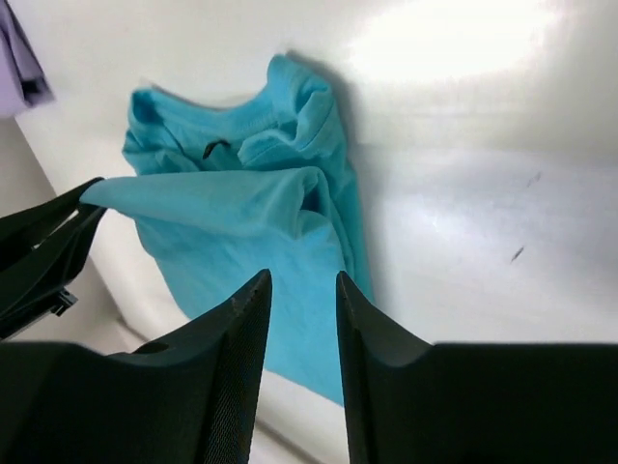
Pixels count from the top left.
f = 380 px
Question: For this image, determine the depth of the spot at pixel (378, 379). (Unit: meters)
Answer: Its depth is about 0.053m.

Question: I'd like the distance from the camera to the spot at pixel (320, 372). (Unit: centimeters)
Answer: 27.6cm, roughly.

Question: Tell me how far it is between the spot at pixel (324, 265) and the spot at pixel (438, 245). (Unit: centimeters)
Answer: 6.4cm

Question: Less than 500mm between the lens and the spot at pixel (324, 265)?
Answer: Yes.

